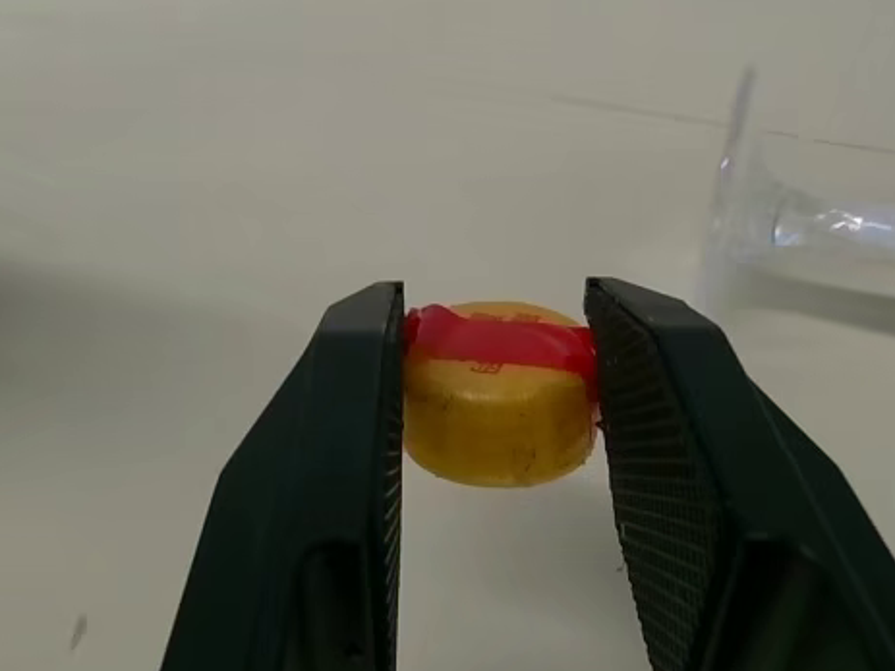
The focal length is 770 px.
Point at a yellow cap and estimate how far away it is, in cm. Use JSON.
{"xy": [499, 391], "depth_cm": 8.7}
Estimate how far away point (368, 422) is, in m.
0.067
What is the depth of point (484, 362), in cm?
9.0
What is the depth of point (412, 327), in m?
0.096
